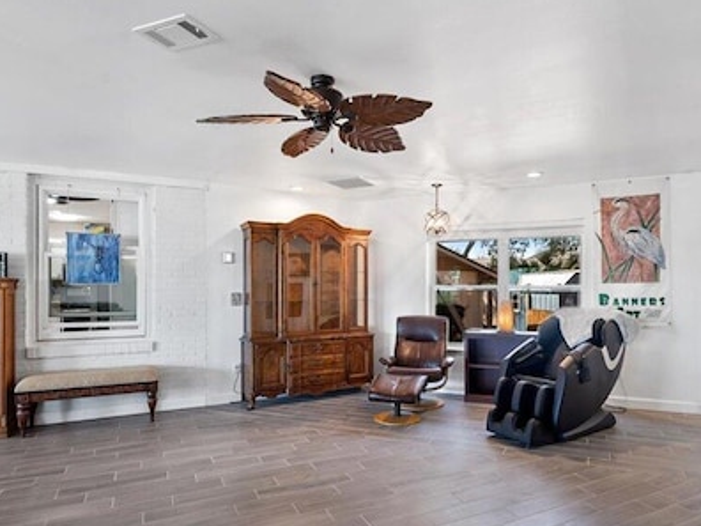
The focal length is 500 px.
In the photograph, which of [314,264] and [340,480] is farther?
[314,264]

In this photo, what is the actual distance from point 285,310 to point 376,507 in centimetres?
331

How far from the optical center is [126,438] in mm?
4807

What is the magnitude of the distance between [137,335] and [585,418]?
4810mm

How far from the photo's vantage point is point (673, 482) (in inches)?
125

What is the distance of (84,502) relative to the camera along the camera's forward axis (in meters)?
3.36

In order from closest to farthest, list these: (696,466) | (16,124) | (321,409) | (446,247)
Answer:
(696,466), (16,124), (321,409), (446,247)

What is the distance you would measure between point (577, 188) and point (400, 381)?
10.2 ft

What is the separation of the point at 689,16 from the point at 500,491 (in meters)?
2.88

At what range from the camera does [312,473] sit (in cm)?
367

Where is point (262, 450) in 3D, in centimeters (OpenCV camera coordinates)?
(-71, 159, 428)

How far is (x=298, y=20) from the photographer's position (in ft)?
7.88

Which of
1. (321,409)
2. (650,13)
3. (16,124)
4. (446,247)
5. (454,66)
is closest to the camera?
(650,13)

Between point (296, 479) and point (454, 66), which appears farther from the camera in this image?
point (296, 479)

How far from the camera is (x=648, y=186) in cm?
527

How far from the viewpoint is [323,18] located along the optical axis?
93.3 inches

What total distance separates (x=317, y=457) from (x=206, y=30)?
3.08 metres

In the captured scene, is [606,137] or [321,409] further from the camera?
[321,409]

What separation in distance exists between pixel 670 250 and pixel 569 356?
209 cm

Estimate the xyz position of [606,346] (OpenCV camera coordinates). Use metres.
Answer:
(2.36, 0.77, 4.34)

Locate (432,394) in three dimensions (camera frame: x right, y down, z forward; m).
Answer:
(1.09, 1.70, 6.36)

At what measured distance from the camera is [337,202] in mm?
7073

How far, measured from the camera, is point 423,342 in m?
5.69
